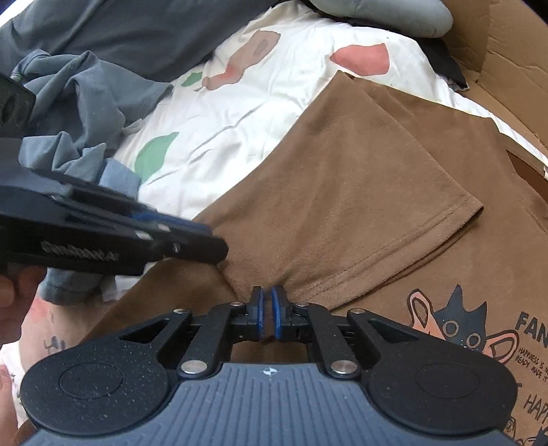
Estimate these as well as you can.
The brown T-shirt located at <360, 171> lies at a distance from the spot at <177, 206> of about 0.16 metres.
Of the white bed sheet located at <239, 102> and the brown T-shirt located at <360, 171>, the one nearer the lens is the brown T-shirt.
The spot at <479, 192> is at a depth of 0.17 metres.
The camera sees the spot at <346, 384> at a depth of 0.05 metres.
